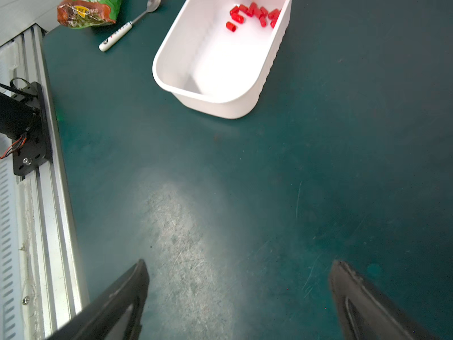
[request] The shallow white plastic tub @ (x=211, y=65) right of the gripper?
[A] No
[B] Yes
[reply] A
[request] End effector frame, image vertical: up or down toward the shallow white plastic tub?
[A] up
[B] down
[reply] A
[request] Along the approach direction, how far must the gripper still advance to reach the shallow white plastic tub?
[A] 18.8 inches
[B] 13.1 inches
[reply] B
